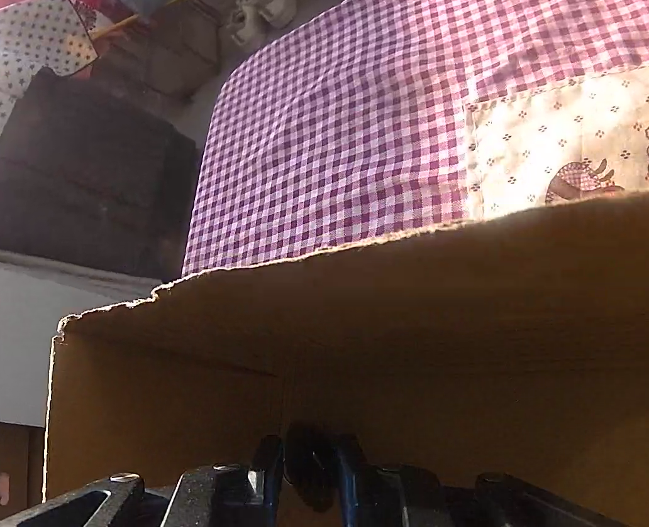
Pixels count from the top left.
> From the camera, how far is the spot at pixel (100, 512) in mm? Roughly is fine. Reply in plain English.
It's roughly 66 millimetres from the lens.
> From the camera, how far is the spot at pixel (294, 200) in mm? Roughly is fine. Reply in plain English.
It's roughly 240 millimetres from the lens.
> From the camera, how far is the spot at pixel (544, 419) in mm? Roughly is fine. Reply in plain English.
It's roughly 128 millimetres from the lens.
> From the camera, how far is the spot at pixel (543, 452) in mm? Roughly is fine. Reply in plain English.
It's roughly 125 millimetres from the lens.
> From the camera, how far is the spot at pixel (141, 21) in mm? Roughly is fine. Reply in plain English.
It's roughly 1325 millimetres from the lens.
